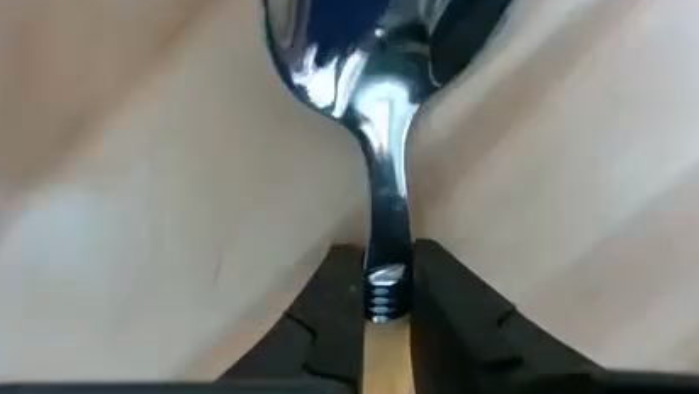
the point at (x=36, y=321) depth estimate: 99 mm.
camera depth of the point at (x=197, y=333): 106 mm.
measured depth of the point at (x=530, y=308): 117 mm.
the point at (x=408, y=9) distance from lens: 79 mm.
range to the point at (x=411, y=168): 96 mm.
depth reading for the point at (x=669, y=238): 113 mm.
